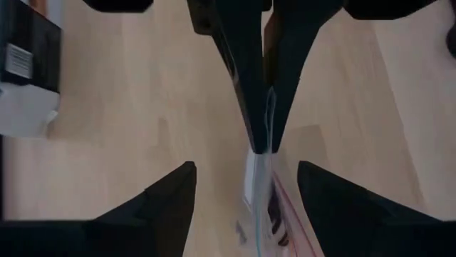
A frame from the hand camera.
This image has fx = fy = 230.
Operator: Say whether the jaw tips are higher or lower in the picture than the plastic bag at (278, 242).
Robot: In the picture, the jaw tips appear higher than the plastic bag at (278, 242).
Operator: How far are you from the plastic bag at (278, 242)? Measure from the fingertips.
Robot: Straight-line range from the fingertips to the plastic bag at (278, 242): 6.7 inches.
